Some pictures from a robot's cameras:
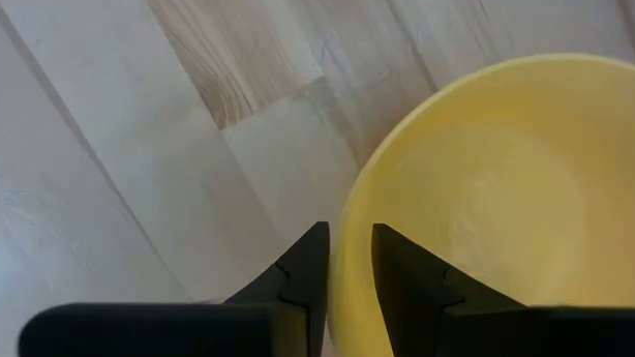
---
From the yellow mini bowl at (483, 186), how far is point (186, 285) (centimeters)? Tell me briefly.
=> ~12.2 centimeters
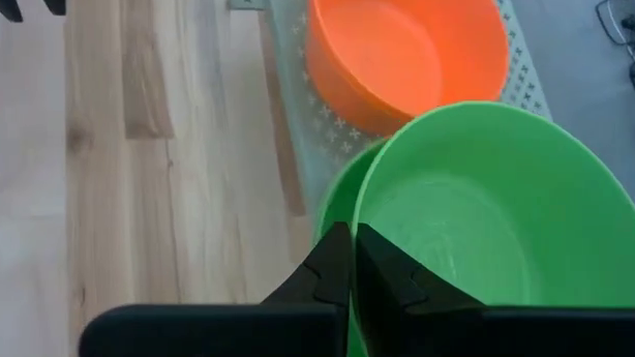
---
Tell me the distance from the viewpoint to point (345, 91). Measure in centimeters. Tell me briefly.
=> Maybe 17.0 centimeters.
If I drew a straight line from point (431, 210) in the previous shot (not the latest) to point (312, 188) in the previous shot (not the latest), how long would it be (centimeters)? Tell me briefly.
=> Straight line: 4.7 centimeters.
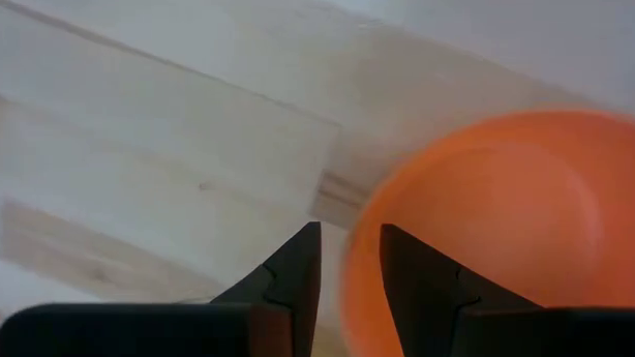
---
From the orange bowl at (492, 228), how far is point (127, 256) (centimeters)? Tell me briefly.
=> Best guess: 18.3 centimeters.
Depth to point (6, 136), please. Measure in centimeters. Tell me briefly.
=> I'd say 17.5 centimeters.
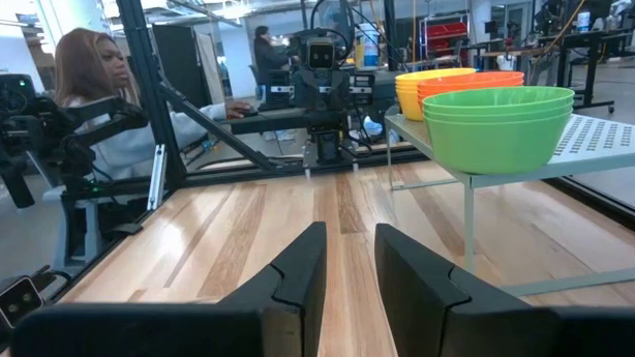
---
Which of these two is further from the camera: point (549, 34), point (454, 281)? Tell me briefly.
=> It would be point (549, 34).
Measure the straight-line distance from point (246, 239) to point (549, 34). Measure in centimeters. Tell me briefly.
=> About 464.2 centimeters, straight-line.
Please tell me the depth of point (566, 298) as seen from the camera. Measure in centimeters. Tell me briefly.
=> I'd estimate 32.0 centimeters.
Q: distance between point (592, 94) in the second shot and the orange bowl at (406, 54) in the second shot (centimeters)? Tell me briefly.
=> About 182.6 centimeters apart.
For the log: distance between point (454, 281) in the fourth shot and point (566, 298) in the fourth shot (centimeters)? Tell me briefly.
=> 34.5 centimeters
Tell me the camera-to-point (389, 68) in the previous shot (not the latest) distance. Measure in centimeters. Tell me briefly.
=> It's roughly 13.8 centimeters from the lens.
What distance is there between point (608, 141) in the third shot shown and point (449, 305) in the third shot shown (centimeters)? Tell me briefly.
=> Approximately 12.0 centimeters.
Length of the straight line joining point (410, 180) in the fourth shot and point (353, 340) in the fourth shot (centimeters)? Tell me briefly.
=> They're about 40.1 centimeters apart.
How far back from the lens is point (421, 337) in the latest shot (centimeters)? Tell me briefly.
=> Depth: 7.0 centimeters.
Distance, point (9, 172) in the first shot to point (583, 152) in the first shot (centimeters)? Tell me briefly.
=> They're about 21.4 centimeters apart.
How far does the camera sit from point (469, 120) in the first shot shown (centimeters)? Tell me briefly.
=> Maybe 12.6 centimeters.
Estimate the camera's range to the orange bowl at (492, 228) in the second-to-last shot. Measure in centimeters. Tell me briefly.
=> Roughly 14.5 centimeters.
